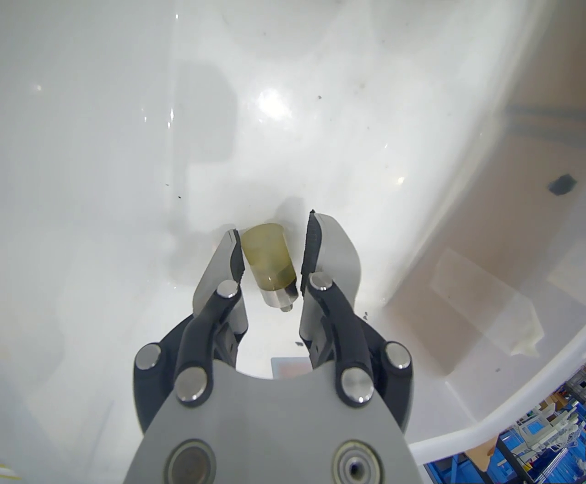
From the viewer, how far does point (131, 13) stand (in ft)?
0.258

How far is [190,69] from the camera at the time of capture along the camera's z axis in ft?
0.300

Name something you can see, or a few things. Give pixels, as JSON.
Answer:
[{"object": "short yellowish cylinder", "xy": [268, 262]}]

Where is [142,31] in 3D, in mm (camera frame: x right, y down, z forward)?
(-57, -84, 82)

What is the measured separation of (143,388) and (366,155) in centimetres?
14.0

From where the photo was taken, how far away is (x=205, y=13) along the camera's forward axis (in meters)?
0.082

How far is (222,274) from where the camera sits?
9.8cm

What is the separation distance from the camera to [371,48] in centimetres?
9.7

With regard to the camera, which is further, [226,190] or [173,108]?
[226,190]

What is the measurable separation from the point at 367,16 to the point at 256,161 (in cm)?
8.4

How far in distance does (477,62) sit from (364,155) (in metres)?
0.080

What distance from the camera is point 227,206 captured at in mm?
125

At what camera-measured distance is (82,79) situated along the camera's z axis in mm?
88

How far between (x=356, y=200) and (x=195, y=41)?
0.368ft

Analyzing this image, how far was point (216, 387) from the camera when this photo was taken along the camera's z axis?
0.057m

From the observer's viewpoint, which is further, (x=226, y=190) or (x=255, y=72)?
(x=226, y=190)

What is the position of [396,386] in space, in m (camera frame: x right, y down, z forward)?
(0.033, 0.044, 0.061)
